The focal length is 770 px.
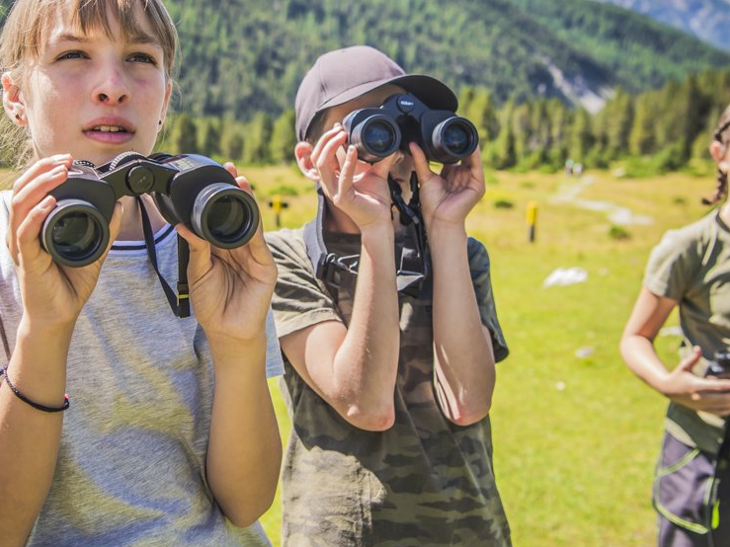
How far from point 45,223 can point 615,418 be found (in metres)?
7.76

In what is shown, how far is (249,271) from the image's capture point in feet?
5.48

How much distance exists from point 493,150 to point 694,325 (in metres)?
65.3

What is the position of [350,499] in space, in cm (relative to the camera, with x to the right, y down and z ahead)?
(-5, 64, 226)

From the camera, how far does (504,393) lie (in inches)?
359

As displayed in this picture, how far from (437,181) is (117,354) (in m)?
1.14

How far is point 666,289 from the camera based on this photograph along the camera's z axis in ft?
11.2

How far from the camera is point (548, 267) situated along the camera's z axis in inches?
713

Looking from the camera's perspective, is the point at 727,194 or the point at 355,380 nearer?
the point at 355,380

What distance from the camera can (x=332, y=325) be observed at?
2.22 m

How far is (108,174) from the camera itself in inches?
59.4

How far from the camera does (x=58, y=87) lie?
63.5 inches

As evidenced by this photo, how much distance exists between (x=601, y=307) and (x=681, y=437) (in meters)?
10.2

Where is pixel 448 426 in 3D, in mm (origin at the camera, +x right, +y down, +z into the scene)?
(234, 433, 2298)

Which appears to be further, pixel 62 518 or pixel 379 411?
pixel 379 411

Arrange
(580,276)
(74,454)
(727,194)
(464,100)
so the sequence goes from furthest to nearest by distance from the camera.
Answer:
(464,100)
(580,276)
(727,194)
(74,454)

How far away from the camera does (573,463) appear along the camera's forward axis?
23.1 feet

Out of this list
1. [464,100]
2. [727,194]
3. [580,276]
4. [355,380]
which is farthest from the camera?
[464,100]

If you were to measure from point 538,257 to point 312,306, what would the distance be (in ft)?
59.4

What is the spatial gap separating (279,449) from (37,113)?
0.93 meters

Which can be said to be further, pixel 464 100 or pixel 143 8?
pixel 464 100

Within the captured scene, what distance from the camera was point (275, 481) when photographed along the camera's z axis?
177cm

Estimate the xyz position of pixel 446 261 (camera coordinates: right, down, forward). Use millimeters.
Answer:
(230, -39, 2248)
